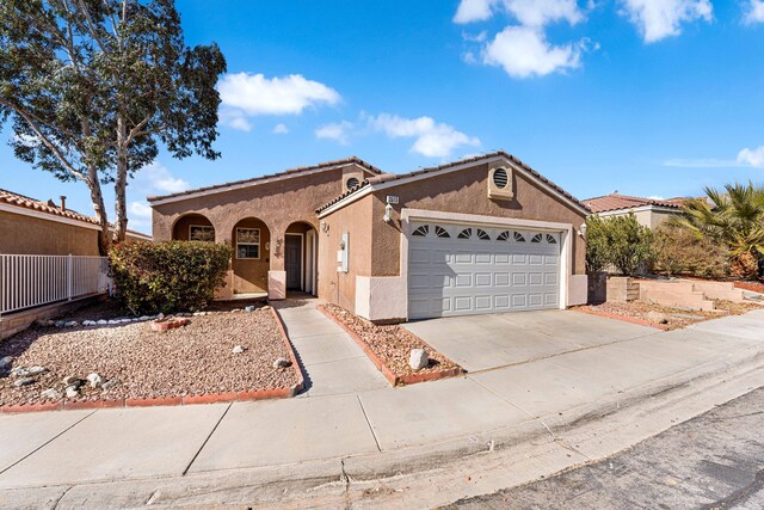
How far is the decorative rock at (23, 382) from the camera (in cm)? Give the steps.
Endpoints: (13, 385), (35, 378)
Physical size ≈ 31.3 cm
Size in pixels = √((35 - 13)² + (385 - 378)²) = 23 px
Focal length ≈ 350 px
Depth = focal length × physical size / size in pixels = 350 × 31.3 / 23 = 476.3 cm
